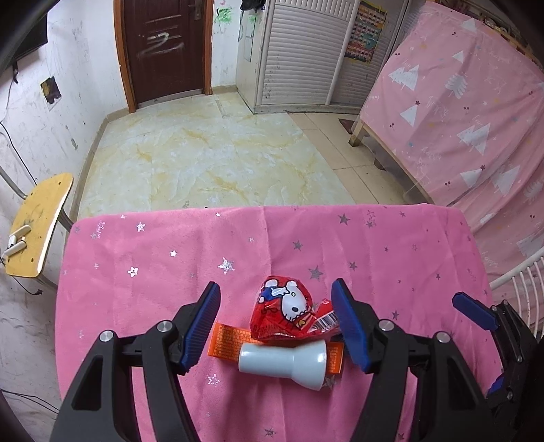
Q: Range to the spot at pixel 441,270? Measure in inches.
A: 7.7 in
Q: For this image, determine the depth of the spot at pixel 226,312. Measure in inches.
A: 5.8 in
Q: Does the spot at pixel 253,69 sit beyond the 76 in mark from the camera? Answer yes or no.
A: no
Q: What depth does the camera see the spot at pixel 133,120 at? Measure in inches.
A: 60.6 in
